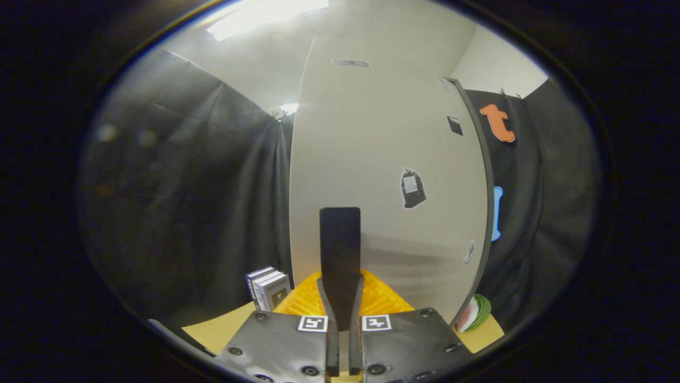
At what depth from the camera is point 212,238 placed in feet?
1.918

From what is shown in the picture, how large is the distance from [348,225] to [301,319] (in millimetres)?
76

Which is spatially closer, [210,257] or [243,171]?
[210,257]

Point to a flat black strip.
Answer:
[340,244]

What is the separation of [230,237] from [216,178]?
322 mm

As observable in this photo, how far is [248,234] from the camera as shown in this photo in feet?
2.610

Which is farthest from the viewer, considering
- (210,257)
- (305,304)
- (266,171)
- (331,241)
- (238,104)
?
(266,171)

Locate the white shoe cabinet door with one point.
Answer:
(372, 149)

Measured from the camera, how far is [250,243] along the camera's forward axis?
79.9 centimetres

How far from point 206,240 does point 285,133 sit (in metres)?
0.877

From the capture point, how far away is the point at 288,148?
3.341 ft

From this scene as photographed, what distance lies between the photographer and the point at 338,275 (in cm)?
11.2

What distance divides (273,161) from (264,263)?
0.712m

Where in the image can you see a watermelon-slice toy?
(474, 314)

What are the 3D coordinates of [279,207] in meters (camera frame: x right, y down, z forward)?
(-0.388, 0.064, 0.993)

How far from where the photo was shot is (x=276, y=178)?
3.331 ft

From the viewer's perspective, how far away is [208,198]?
1.916 ft

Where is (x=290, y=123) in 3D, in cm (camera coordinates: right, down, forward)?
(-36.5, -58.6, 104.4)

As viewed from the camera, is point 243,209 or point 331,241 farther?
point 243,209

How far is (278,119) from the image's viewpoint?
3.432ft
